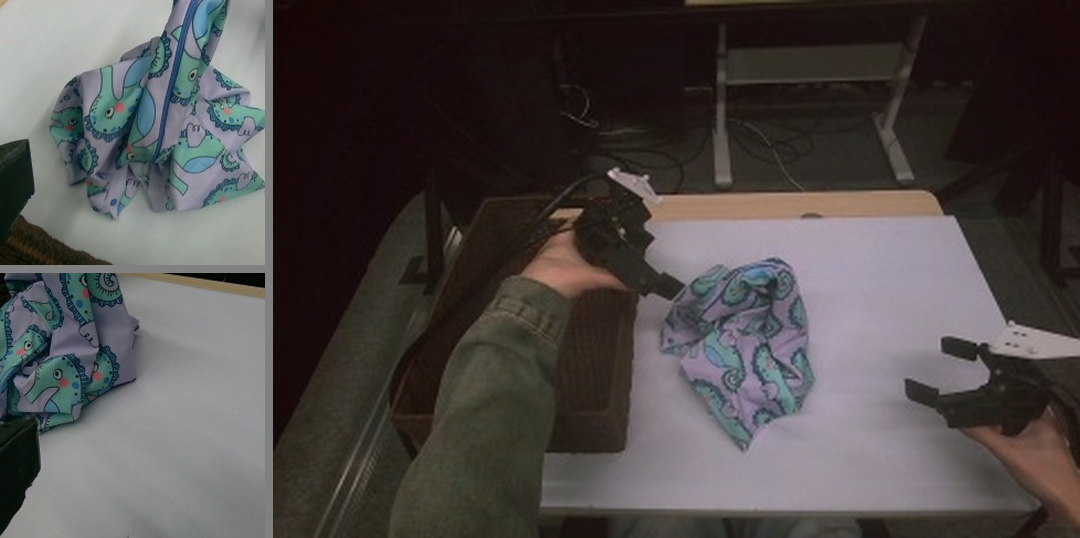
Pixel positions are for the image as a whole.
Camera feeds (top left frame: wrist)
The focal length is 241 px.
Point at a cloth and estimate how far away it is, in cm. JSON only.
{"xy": [159, 123], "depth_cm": 17.9}
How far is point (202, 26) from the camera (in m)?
0.150
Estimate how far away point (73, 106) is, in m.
0.240
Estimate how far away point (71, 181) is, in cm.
26.6
